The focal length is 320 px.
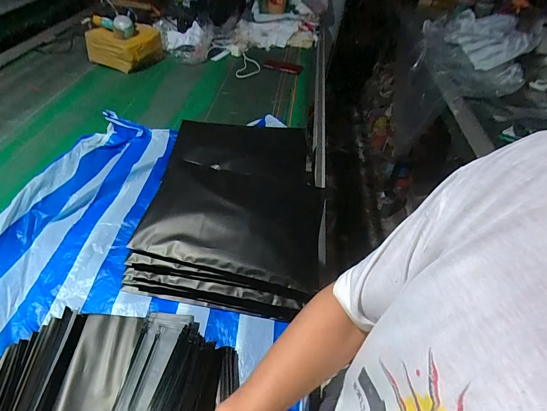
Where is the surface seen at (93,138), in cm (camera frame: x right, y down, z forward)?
(-48.8, -18.1, 82.6)

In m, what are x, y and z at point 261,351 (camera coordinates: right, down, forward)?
(-0.024, 0.255, 0.568)

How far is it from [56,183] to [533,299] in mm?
845

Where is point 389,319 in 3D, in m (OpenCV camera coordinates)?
(0.111, 0.112, 0.332)

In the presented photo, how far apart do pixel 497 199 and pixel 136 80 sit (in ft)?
4.126

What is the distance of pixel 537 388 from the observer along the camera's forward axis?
19.3 cm

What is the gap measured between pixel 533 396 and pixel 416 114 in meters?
1.394

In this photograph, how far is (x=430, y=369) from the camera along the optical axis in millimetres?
263

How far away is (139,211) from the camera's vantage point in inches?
28.69

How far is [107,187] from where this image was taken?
0.757 m

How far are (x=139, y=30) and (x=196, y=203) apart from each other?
0.912m

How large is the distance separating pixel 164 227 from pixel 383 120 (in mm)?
2452

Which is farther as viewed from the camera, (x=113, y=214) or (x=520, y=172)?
(x=113, y=214)

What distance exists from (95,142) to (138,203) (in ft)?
0.791

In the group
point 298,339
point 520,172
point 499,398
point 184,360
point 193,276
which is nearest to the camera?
point 499,398

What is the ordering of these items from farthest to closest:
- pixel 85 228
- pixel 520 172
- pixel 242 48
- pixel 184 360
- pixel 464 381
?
pixel 242 48, pixel 85 228, pixel 184 360, pixel 520 172, pixel 464 381

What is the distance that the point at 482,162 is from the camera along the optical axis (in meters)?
0.296

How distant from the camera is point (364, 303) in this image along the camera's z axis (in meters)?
0.395

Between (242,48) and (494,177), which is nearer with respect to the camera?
(494,177)

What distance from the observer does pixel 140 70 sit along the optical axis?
118.9 cm

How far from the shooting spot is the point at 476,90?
134.0 centimetres

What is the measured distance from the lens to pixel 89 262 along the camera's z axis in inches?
24.35

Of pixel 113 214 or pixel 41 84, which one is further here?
pixel 41 84
